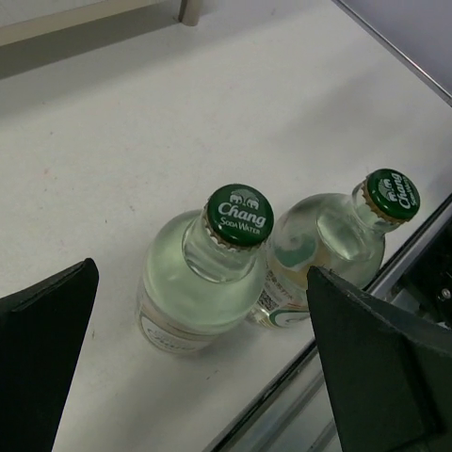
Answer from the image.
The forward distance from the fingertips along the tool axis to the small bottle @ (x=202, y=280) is 0.9cm.
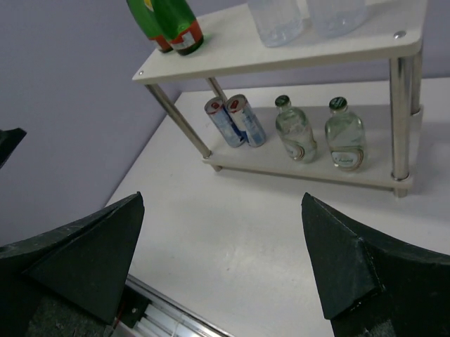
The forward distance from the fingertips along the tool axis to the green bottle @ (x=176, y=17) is 40.5cm.
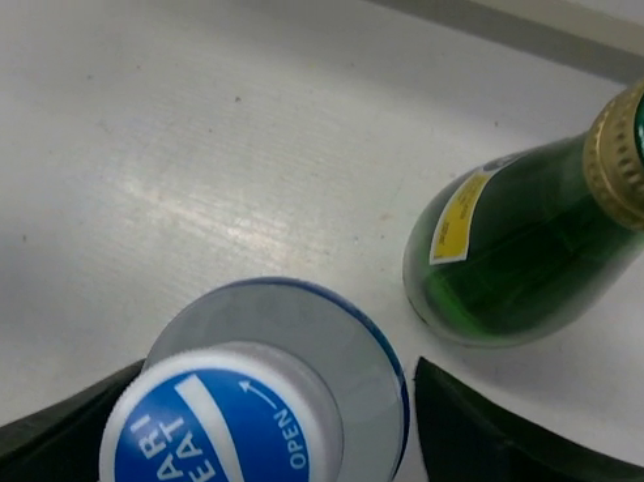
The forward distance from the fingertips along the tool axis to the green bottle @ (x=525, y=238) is 1.6cm.
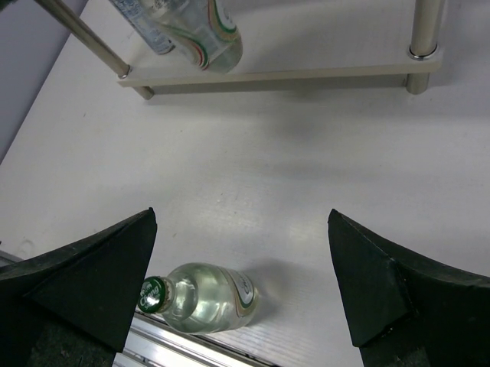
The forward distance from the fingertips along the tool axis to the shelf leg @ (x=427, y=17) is 21.9cm.
